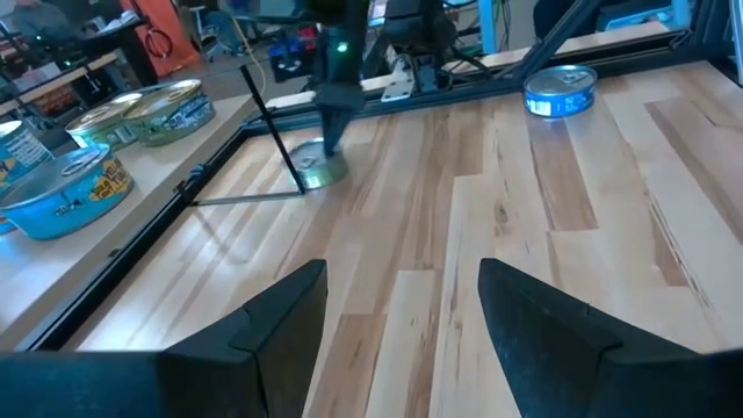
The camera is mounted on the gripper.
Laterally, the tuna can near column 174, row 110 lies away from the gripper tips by 20.4 centimetres left.
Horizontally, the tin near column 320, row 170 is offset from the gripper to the left.
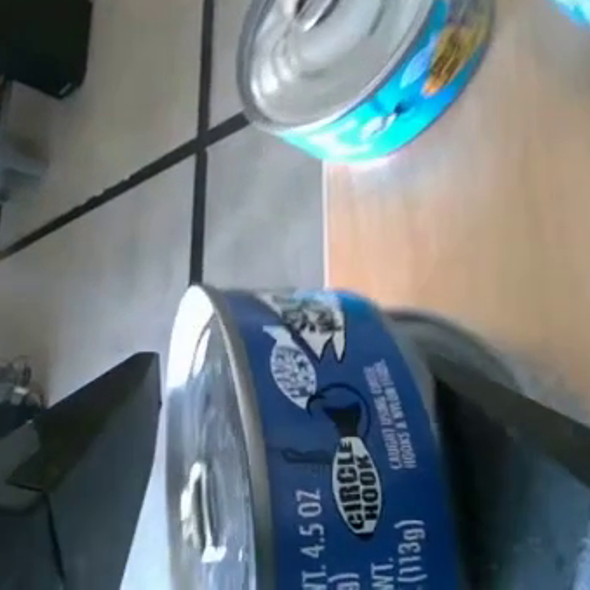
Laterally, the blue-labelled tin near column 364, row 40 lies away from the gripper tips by 2.7 centimetres right.
